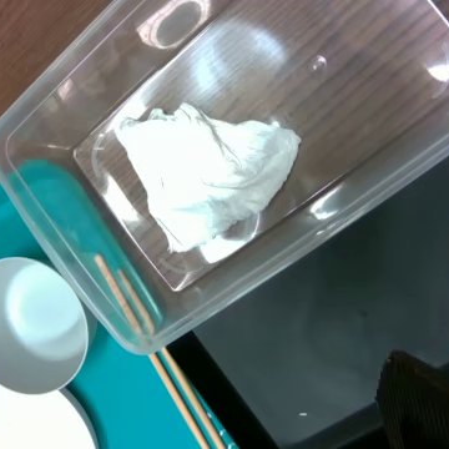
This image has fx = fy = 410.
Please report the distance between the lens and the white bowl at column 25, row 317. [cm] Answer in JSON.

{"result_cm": 38.7}

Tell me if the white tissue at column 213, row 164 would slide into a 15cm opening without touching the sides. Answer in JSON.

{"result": true}

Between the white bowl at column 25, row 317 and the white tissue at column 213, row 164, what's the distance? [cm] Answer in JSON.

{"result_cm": 23.5}

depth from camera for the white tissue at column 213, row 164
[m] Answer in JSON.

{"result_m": 0.307}

